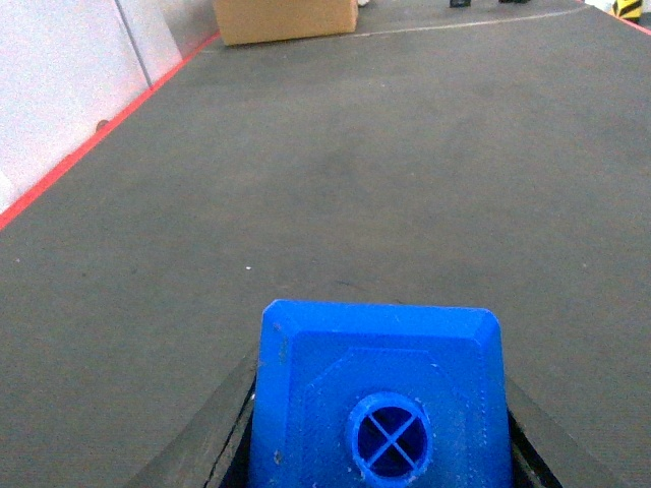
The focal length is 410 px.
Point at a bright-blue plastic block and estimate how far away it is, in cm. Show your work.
Pixel: (378, 395)
Endpoints: (256, 394), (505, 394)
Size in the image = 505 - 256 = 249 px
Real size ≈ 4.3 cm
Depth = focal length · real size / size in the image = 410 · 4.3 / 249 = 7.1 cm
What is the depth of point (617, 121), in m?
0.67
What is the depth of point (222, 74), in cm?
114.6
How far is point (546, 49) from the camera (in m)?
0.99
